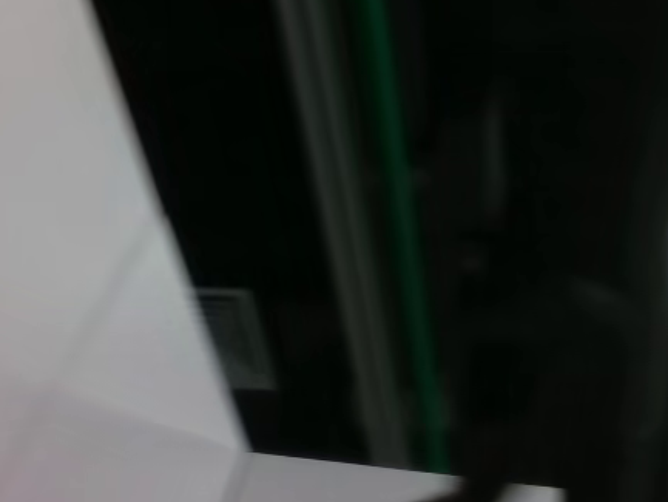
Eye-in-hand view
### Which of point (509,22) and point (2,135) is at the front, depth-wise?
Point (2,135).

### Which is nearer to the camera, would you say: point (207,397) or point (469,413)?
Point (207,397).

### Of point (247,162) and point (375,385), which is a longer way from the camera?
Point (375,385).

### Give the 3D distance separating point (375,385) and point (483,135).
125 centimeters.

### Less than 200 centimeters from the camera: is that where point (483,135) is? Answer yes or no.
No.

